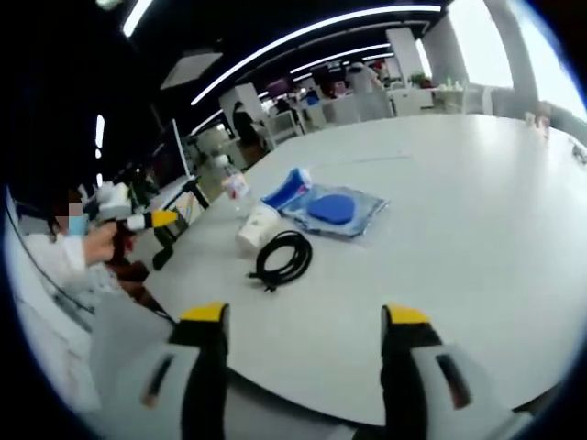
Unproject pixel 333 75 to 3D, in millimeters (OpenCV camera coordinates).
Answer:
(530, -2514, 2535)

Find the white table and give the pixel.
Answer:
[477, 211]

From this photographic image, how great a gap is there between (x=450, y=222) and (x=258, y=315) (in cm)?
33.1

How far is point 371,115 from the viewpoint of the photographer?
116.5 centimetres

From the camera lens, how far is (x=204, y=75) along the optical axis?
10.263ft

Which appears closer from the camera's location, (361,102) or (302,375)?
(302,375)

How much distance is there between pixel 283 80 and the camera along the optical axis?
284.2cm

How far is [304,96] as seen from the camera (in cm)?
470.2

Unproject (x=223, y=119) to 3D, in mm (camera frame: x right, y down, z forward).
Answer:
(-2438, -3191, 4950)

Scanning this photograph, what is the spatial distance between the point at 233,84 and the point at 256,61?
0.996 metres

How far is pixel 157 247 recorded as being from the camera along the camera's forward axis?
1.459m

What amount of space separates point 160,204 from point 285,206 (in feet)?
1.493

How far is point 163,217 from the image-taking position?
268 millimetres

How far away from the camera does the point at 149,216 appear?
0.252 meters

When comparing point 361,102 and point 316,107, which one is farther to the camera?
point 316,107

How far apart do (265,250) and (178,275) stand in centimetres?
27.7

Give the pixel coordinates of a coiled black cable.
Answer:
(282, 258)

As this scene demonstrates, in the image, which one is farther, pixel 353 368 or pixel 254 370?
pixel 254 370

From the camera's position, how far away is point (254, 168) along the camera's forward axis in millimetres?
925
